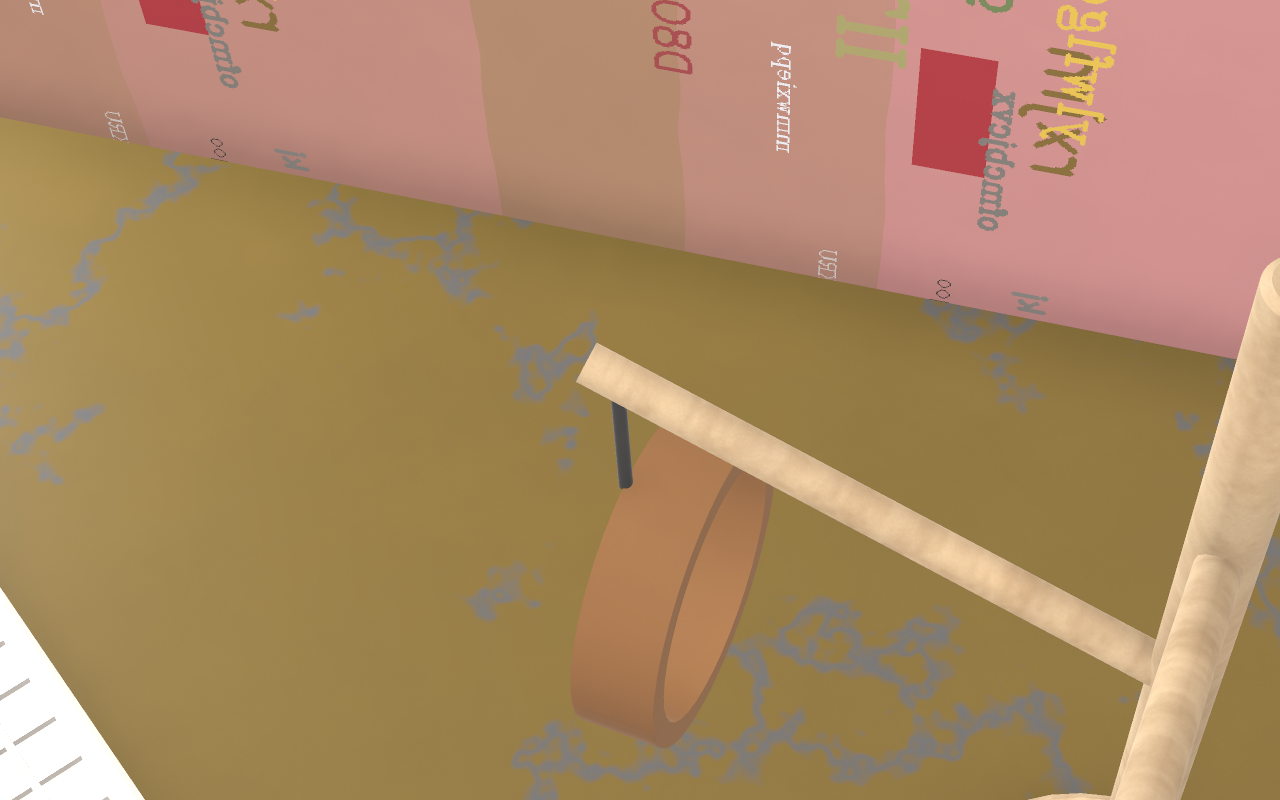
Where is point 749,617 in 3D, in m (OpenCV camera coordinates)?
(0.039, 0.078, 0.794)

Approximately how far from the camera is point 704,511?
581 millimetres

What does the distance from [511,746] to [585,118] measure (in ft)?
0.791

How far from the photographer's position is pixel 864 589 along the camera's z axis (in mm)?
799

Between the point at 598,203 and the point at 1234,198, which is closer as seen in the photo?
the point at 1234,198

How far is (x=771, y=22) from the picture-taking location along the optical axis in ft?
2.554

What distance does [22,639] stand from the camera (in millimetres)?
786

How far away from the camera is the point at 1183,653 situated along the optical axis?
45.8 centimetres

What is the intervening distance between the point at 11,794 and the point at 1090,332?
0.432 metres

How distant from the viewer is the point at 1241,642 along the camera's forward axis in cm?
78.0

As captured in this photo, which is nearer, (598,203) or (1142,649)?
(1142,649)

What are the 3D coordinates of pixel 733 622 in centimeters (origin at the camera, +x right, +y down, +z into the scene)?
(2.7, 6.5, 65.4)

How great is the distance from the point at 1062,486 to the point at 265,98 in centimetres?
34.9

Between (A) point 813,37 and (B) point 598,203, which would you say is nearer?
(A) point 813,37

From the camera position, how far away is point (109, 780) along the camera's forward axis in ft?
2.467

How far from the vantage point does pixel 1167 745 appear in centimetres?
43.0

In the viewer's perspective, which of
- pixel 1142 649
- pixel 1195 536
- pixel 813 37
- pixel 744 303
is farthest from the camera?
pixel 744 303

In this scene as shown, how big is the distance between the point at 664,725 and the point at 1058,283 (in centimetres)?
31.3

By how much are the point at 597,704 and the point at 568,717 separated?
179 millimetres

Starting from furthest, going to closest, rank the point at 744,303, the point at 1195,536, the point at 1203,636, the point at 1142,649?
1. the point at 744,303
2. the point at 1142,649
3. the point at 1195,536
4. the point at 1203,636

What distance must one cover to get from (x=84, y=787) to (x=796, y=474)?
0.322m

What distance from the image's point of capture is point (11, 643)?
785 mm

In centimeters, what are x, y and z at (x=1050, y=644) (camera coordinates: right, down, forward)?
(14.4, 8.6, 78.3)
